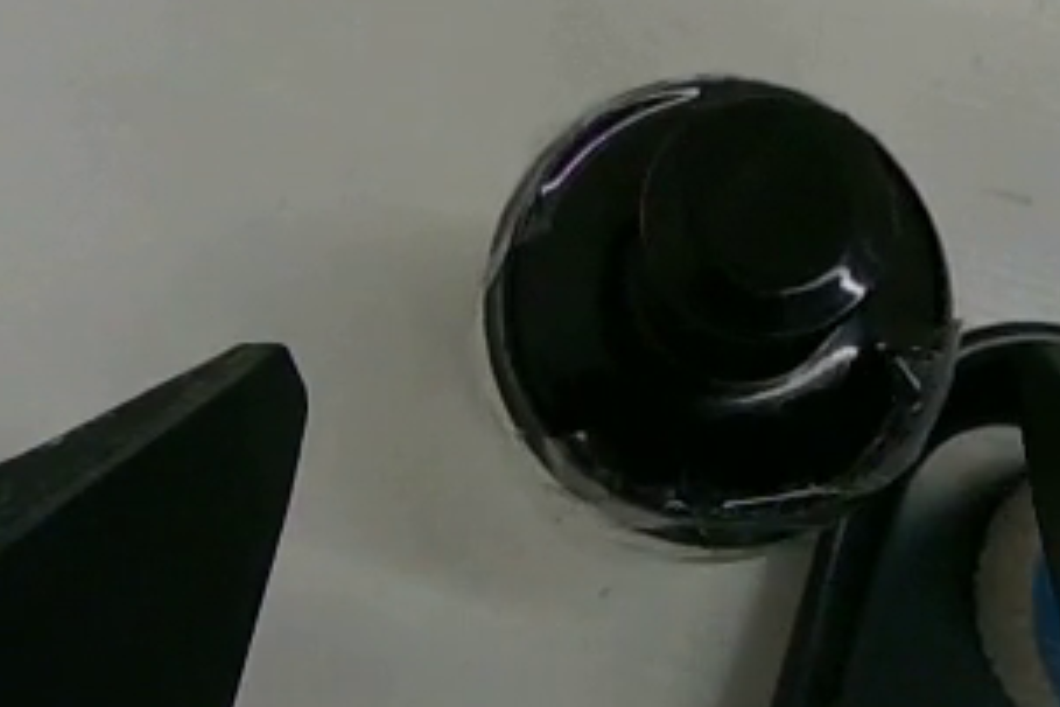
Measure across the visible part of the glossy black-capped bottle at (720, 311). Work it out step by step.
Actual size ≈ 5.6 cm
Edges: (497, 386), (938, 239)
Apparent size = sqrt((938 - 497)^2 + (386 - 239)^2) = 465 px
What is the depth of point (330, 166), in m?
0.272
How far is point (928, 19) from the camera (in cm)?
29.2
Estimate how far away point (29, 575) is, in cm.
9.2
